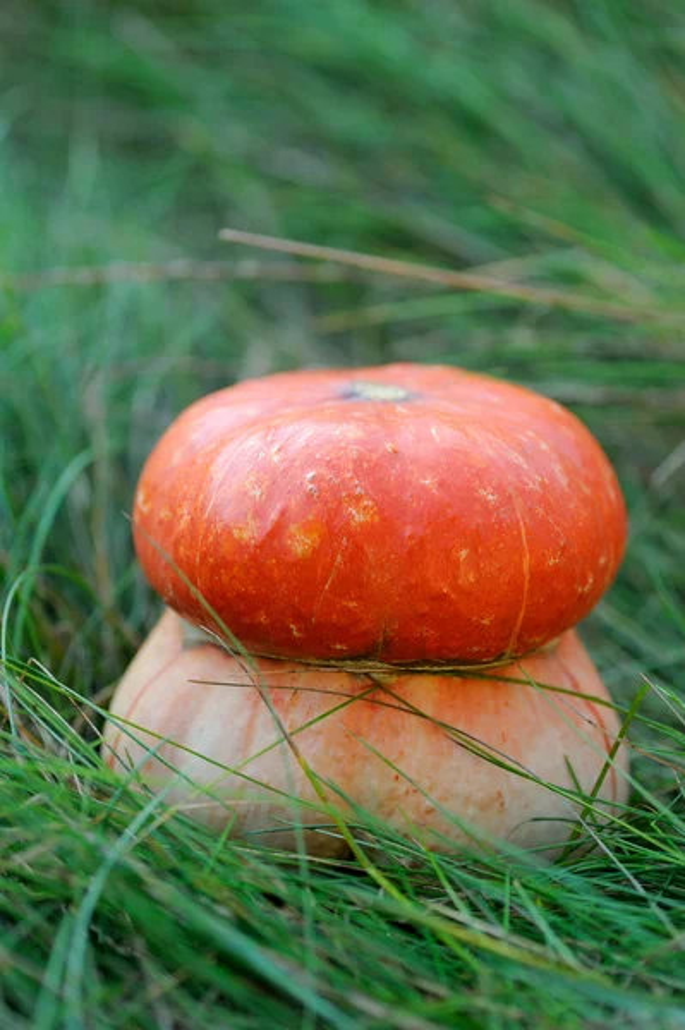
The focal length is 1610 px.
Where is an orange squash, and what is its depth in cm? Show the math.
Pixel: (366, 745)
Edges: (109, 730), (624, 761)
Span in the image = sqrt((624 - 109)**2 + (761 - 730)**2) = 516 px
Actual span ~ 18.0 cm
Depth = focal length * actual span / span in the image = 1610 * 18.0 / 516 = 56.2 cm
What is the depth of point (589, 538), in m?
0.56
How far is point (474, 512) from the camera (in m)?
0.54
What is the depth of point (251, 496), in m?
0.54
